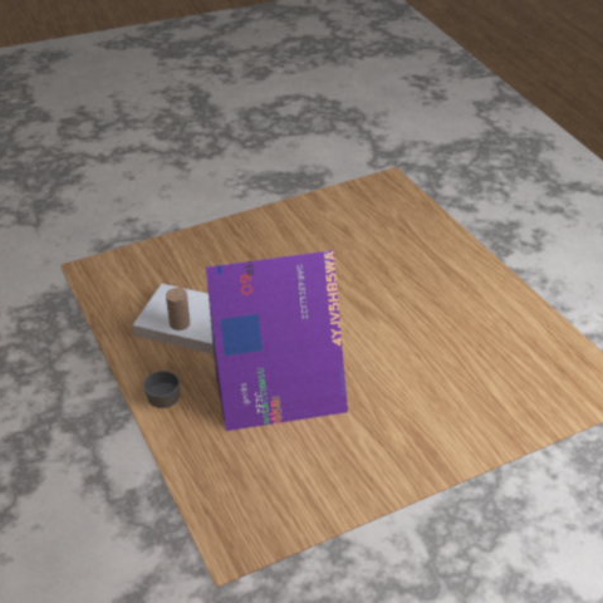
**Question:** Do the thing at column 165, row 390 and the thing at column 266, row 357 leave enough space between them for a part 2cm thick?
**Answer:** yep

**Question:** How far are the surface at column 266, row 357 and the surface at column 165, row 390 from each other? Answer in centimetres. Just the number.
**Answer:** 10

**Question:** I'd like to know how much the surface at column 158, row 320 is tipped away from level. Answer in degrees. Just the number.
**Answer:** 0

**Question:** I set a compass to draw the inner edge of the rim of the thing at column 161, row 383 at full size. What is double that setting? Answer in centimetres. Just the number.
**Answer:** 3

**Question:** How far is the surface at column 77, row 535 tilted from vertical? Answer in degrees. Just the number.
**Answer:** 90

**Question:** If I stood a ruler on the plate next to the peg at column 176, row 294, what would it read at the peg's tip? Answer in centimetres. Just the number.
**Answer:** 4

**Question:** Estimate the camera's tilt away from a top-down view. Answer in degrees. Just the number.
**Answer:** 49

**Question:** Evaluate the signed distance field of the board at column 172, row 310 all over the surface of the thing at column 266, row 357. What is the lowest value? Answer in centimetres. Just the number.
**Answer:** 3

